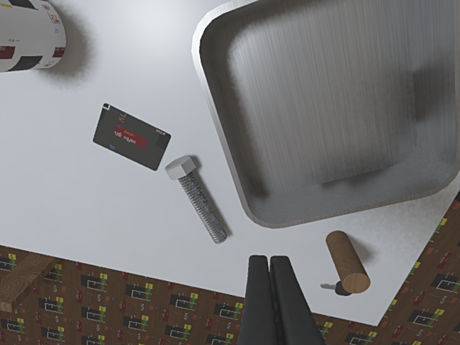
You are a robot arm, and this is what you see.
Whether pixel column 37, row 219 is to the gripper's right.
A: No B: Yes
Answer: A
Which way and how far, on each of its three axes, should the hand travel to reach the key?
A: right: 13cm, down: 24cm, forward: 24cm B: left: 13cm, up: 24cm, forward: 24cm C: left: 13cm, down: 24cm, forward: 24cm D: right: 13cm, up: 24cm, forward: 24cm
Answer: A
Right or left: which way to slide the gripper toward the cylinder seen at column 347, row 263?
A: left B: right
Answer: B
